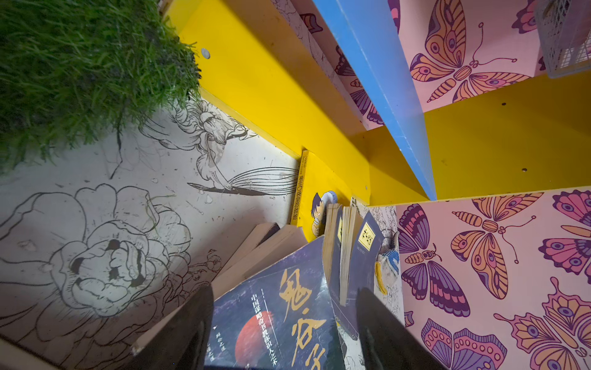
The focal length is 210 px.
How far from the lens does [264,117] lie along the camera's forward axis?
0.257m

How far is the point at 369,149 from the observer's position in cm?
54.9

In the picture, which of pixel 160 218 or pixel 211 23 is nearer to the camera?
pixel 160 218

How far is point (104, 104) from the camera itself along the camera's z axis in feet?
0.391

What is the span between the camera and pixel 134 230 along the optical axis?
0.487ft

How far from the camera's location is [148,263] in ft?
0.498

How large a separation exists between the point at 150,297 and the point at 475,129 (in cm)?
57.6

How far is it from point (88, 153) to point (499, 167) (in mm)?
571

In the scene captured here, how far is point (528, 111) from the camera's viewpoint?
0.369 m

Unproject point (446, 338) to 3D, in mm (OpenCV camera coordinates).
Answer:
(459, 416, 582)

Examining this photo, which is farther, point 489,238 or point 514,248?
point 489,238

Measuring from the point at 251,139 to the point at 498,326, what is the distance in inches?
30.05

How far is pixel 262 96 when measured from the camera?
26.0 centimetres

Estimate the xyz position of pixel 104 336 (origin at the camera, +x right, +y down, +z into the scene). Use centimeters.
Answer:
(-11.1, 9.1, 12.8)

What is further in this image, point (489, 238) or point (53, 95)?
point (489, 238)

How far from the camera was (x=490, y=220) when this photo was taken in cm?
60.7

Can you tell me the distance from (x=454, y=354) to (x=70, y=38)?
894 millimetres
